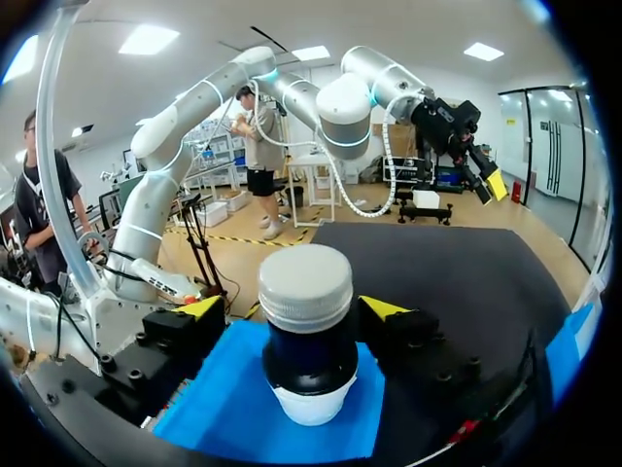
What depth would a depth sensor at the camera report for the point at [200, 170]? Reply in plain English.
Roughly 2.62 meters from the viewpoint.

Depth ordering question: the point at [412, 202] in front of the point at [376, 200] relative to the camera? Answer yes or no.
Yes.

please estimate depth for the point at [289, 76]
Reply in plain English.
0.45 meters.

